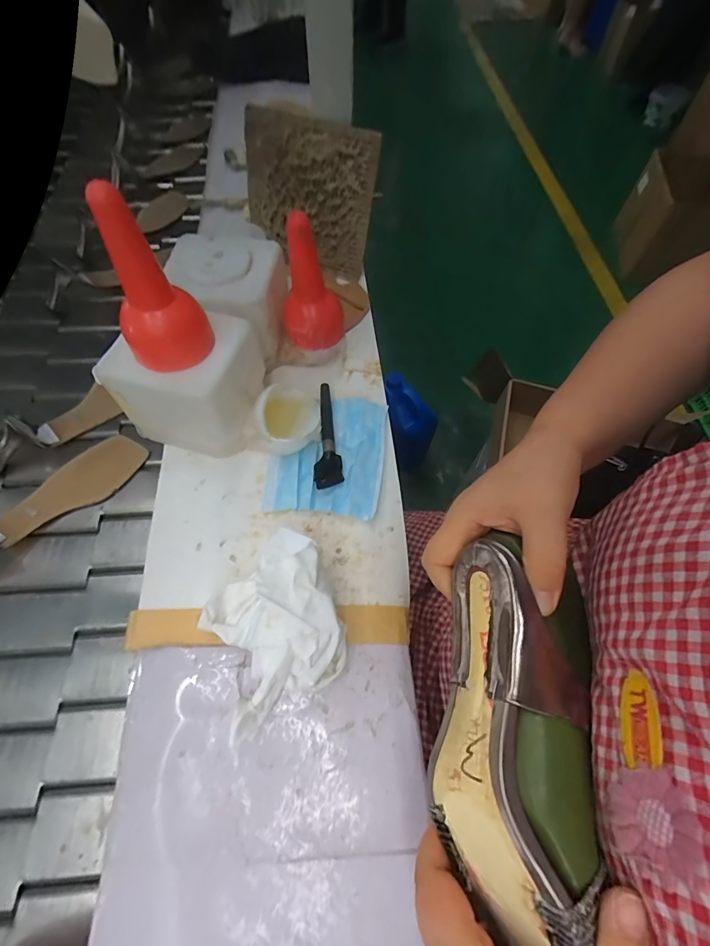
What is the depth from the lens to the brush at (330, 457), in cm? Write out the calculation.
Opposite edges: (321, 384), (334, 487)
Physical size across the line of sight ≈ 11.7 cm
Apparent size = √((334 - 321)² + (487 - 384)²) = 104 px
Focal length ≈ 400 px
Distance from the camera = focal length · physical size / apparent size = 400 · 11.7 / 104 = 45.0 cm
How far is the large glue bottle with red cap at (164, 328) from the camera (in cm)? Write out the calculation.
Opposite edges: (84, 195), (264, 378)
Physical size across the line of sight ≈ 23.5 cm
Apparent size = √((264 - 84)² + (378 - 195)²) = 257 px
Distance from the camera = focal length · physical size / apparent size = 400 · 23.5 / 257 = 36.6 cm
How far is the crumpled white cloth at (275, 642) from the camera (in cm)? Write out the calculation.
Opposite edges: (286, 529), (231, 744)
Physical size across the line of sight ≈ 19.0 cm
Apparent size = √((286 - 231)² + (744 - 529)²) = 222 px
Distance from the camera = focal length · physical size / apparent size = 400 · 19.0 / 222 = 34.2 cm
